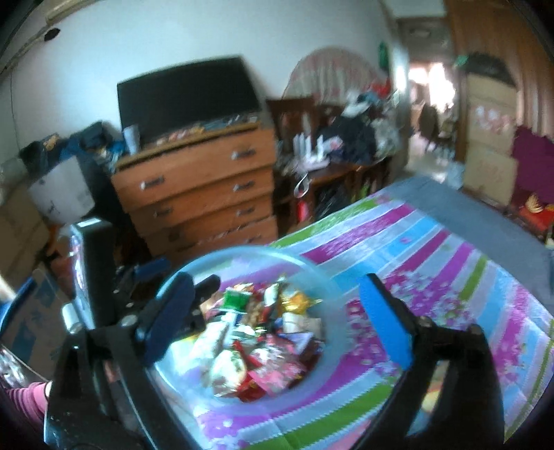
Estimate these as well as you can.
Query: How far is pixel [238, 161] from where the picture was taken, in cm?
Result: 98 centimeters.
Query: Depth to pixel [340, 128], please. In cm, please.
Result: 156 centimeters.
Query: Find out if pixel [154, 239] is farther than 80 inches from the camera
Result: No.
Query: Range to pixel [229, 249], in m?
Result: 0.47 meters.
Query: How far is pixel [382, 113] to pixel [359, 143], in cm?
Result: 54 centimeters.
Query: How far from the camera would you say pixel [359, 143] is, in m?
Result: 1.50 meters.
